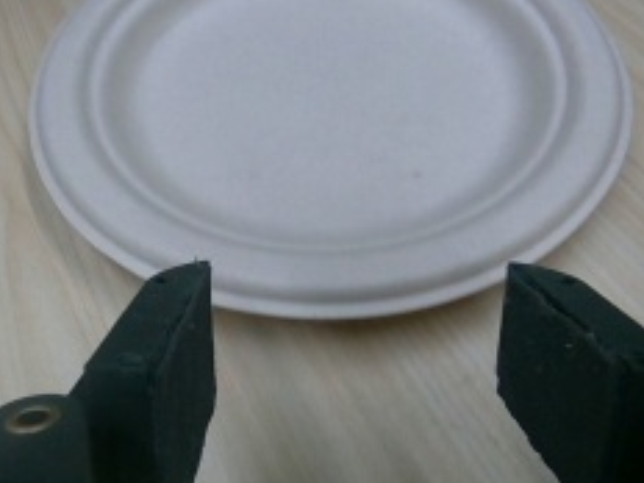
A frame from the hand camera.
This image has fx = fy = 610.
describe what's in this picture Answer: A round, empty, off-white plate sits on a light wood-grain surface, with two dark gripper fingers in the foreground.
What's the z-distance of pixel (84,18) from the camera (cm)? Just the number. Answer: 20.4
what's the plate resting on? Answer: The plate is on a light wood-grain surface.
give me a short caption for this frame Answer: Open dark gripper in front of an empty off-white plate.
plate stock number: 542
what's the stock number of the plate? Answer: The plate's stock number is 542.
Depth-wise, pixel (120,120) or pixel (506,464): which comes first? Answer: pixel (506,464)
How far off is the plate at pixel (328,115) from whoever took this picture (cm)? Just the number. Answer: 19.0
